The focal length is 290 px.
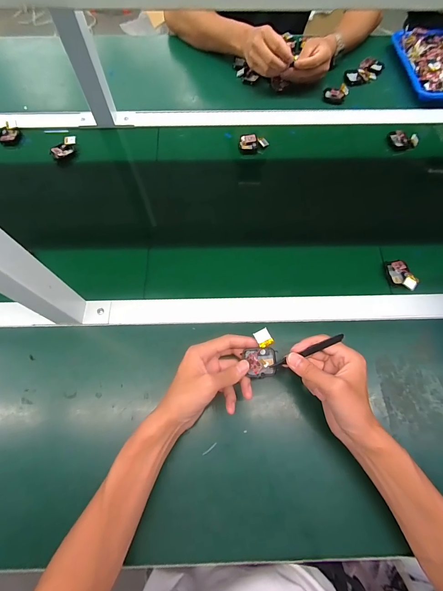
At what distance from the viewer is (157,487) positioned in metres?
0.36

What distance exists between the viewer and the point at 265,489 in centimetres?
37.0

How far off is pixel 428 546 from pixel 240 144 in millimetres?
675

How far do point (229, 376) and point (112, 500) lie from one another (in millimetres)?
183

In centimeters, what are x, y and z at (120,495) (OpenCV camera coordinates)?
(-11.1, 21.9, 31.6)

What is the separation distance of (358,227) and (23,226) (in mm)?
1264

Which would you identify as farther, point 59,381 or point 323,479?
point 59,381

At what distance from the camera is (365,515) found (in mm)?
358

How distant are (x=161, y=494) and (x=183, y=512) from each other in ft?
0.11

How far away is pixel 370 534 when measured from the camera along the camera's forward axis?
0.35 meters

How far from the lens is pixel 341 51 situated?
26.17 inches

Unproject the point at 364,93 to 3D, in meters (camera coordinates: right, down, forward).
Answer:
(0.326, -0.459, 0.656)

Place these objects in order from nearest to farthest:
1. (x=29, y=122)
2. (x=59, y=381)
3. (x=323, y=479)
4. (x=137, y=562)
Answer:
(x=137, y=562) → (x=323, y=479) → (x=59, y=381) → (x=29, y=122)

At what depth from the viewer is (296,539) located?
13.79 inches

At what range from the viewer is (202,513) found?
35.8 cm

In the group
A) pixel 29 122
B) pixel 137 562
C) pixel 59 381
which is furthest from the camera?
pixel 29 122

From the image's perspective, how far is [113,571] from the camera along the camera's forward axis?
312 mm

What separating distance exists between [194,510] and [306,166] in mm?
1242

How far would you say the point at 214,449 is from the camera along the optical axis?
390mm

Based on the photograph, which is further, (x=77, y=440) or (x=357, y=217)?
(x=357, y=217)

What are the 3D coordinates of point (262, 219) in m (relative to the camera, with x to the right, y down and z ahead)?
(0.183, -0.339, 1.279)

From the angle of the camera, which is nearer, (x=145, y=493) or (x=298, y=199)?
(x=145, y=493)

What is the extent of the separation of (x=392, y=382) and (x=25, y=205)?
0.79m
